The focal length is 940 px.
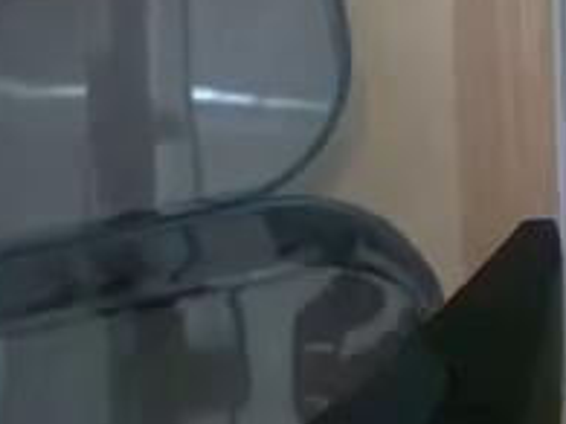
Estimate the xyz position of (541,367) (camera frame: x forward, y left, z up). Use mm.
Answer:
(71, -20, -12)

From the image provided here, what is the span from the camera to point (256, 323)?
0.239 metres

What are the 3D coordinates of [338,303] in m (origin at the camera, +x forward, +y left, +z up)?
(0.235, -0.014, -0.022)

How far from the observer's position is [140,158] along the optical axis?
0.248 meters

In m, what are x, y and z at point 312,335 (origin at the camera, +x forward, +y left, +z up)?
(0.236, -0.008, -0.029)

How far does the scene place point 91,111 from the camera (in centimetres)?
25.1

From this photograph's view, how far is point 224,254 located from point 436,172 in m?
0.054

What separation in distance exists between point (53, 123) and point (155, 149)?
0.085 ft

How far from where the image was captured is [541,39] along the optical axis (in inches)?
8.99

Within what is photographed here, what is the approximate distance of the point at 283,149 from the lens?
0.789ft

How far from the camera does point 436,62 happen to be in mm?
234

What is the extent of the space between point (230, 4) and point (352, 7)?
3.1 cm

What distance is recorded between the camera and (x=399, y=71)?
23.6cm

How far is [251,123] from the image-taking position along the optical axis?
0.795 feet

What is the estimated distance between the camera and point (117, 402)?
246mm

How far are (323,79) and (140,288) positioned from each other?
0.217 feet
